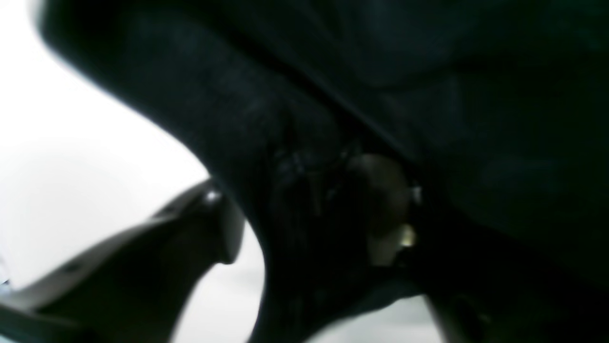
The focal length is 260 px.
A string stretched from the surface at <48, 114> to the surface at <70, 214> would measure 4.5 in.
distance from the surface at <47, 133> to the surface at <78, 185> is roughly 1.9 in
From where the picture was taken, the surface at <78, 185> is about 9.1 in away.
The distance from the camera to the surface at <70, 214> exceeds that to the surface at <70, 144> by 2.1 in.
Of the surface at <77, 210> and the surface at <47, 133>, the one farther from the camera is the surface at <77, 210>.
The z-distance from the camera to the surface at <48, 114> is 7.9 in.
